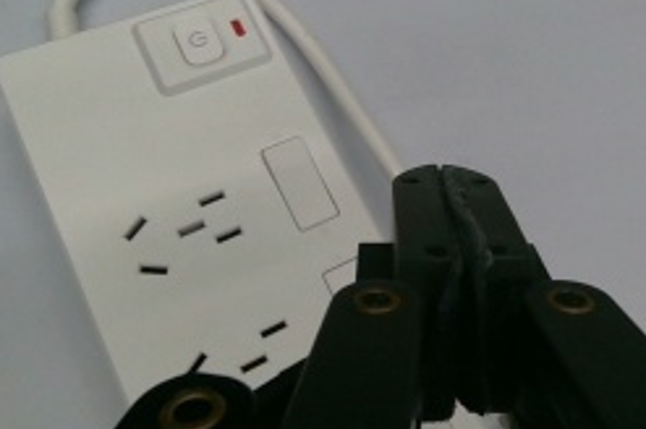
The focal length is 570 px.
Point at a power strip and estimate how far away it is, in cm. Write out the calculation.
Pixel: (213, 221)
Opposite edges: (67, 247), (328, 139)
Size in pixels = √((328 − 67)² + (247 − 139)²) = 282 px
Physical size ≈ 8.3 cm
Distance from the camera = focal length × physical size / size in pixels = 570 × 8.3 / 282 = 16.8 cm
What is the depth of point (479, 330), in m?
0.082
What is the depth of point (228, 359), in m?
0.160
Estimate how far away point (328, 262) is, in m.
0.174
